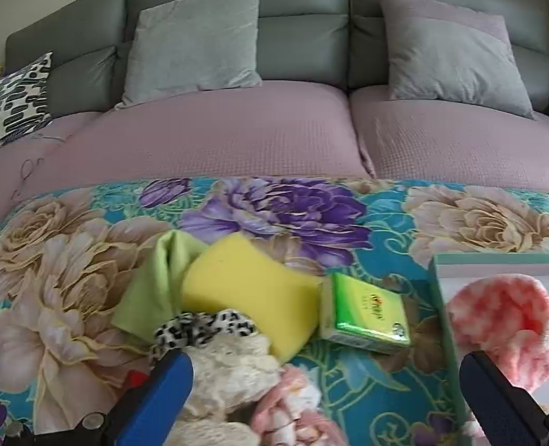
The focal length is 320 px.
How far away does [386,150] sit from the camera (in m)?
0.506

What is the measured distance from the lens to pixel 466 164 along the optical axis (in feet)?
1.433

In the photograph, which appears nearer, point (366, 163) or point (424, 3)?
point (366, 163)

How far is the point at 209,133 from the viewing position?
1.779ft

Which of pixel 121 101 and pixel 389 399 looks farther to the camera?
pixel 121 101

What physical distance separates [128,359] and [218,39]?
0.783 metres

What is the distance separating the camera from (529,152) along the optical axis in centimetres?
45.7

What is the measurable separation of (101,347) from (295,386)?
17.4 cm

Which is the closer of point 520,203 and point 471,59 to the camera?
point 520,203

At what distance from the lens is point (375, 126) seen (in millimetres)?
589

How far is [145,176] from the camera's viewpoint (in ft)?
1.506

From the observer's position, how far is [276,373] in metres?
0.161

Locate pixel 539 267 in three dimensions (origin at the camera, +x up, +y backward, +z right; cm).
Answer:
(-3.5, -22.9, 25.3)

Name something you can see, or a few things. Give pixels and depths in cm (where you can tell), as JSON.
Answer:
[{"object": "teal-rimmed tray", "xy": [451, 347], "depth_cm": 18.1}, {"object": "lilac seat", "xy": [272, 132], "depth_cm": 52.8}, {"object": "pink-and-white zigzag cloth", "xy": [513, 320], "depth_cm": 17.7}, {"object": "patterned pillow", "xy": [9, 104]}, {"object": "yellow sponge", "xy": [247, 291], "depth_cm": 21.7}]

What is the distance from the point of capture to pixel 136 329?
0.223 m

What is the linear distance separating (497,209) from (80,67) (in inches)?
51.01

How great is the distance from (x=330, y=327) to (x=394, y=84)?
0.677m

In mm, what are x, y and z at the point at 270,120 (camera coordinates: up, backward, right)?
(186, -566, -11)
